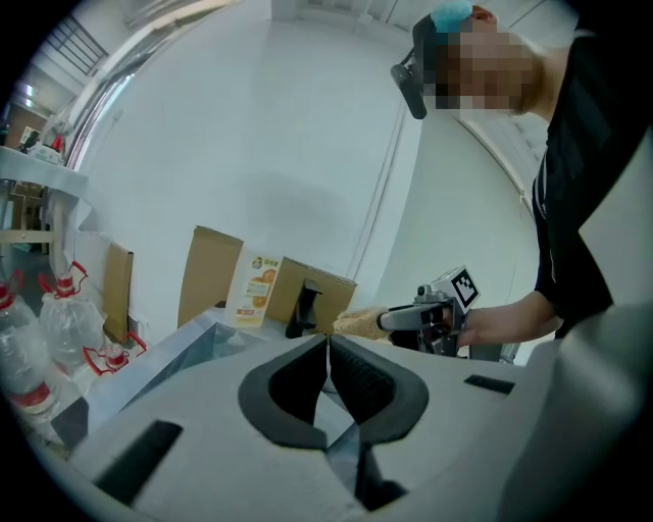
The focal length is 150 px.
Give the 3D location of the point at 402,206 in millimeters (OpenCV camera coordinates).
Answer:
(296, -208, 551)

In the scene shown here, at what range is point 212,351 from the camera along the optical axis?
0.332m

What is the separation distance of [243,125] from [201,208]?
384 millimetres

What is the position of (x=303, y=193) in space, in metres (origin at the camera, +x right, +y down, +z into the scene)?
(-0.083, -0.237, 0.520)

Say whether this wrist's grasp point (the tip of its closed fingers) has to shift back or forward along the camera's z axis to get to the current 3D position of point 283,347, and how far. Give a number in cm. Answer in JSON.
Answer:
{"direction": "back", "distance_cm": 2.9}

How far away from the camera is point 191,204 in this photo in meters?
0.461

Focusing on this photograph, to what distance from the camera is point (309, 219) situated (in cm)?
52.6

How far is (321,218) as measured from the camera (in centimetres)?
53.2

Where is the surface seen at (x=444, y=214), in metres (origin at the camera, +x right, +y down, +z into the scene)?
(0.771, -0.295, 0.849)

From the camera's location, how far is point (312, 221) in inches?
20.78

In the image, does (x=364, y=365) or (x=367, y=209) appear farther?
(x=367, y=209)

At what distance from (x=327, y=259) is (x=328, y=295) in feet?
0.407

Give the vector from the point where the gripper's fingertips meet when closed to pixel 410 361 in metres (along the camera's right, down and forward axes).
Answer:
(0.031, -0.006, -0.051)

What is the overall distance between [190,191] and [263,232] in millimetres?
367

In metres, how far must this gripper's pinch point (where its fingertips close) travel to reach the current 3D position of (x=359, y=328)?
0.119

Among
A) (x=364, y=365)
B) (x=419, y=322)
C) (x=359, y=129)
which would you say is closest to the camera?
(x=364, y=365)

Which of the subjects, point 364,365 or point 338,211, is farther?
point 338,211

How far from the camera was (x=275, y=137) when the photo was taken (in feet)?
1.625

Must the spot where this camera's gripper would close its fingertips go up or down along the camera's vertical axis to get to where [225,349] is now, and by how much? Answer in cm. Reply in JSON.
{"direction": "down", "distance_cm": 19.3}

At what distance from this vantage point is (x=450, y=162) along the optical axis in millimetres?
852

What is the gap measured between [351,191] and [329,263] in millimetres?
284

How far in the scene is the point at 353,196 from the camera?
546 millimetres

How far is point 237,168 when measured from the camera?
481mm

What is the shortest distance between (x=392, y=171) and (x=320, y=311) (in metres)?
0.606

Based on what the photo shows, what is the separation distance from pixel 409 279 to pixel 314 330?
2.052 ft

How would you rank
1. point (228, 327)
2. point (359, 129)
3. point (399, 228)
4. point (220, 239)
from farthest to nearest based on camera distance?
point (399, 228)
point (359, 129)
point (220, 239)
point (228, 327)

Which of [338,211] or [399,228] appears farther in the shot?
[399,228]
